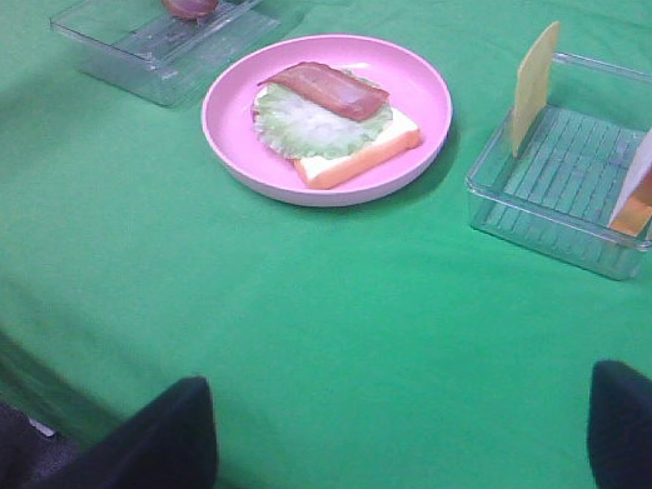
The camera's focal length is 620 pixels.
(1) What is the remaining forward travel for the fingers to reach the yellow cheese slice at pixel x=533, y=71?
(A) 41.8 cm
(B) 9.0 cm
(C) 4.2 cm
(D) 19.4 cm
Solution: (A) 41.8 cm
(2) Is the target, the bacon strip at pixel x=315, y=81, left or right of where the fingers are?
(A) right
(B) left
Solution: (B) left
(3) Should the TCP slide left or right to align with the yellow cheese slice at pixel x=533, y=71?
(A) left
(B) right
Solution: (B) right
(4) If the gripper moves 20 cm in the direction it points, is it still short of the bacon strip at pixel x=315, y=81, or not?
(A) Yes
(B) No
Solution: (A) Yes
